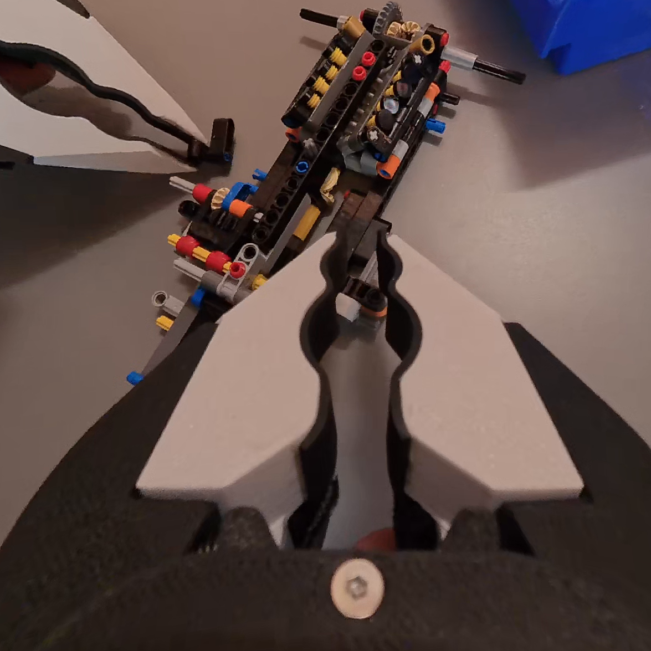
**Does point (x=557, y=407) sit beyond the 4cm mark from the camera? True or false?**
True

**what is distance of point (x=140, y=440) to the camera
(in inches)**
About 2.9in

